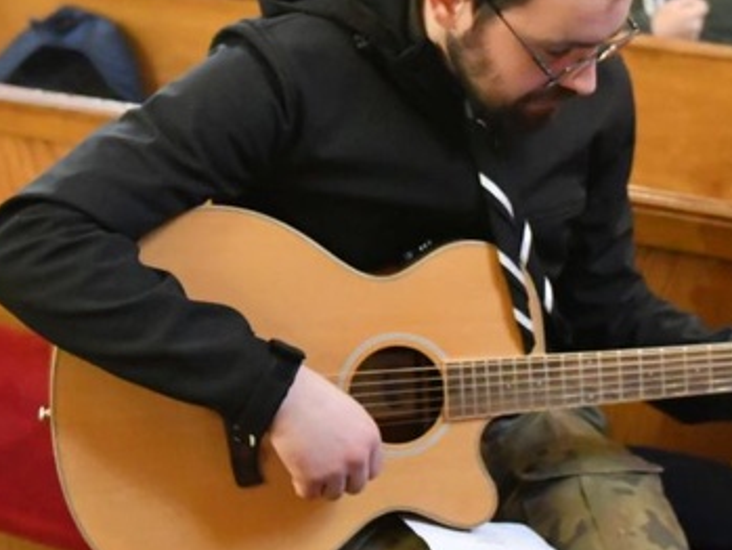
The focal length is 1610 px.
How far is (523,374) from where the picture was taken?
1.80 metres

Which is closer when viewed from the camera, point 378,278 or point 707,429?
point 378,278

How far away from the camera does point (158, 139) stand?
5.68 feet

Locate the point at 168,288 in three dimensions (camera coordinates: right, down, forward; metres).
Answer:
(-0.20, 0.01, 1.70)

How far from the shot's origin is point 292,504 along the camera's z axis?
1.80 meters

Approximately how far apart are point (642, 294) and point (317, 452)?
541 mm

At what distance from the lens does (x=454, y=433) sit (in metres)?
1.82

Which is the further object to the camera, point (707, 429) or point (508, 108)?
point (707, 429)

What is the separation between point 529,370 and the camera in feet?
5.90

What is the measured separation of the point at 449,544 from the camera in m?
1.75

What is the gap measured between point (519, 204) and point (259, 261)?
1.04 ft

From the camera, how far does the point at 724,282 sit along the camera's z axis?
2.16 meters

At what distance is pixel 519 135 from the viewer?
188 cm

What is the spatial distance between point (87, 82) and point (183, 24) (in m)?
0.23

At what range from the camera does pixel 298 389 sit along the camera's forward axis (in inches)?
66.9

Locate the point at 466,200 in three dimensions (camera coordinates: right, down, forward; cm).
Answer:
(12, -9, 185)

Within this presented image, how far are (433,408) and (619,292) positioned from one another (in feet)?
1.05

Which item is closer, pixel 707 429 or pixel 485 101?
pixel 485 101

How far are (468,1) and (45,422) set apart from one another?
0.96 meters

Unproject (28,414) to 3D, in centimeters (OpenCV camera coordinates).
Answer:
(-48, 20, 236)

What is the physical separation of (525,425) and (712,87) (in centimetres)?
112
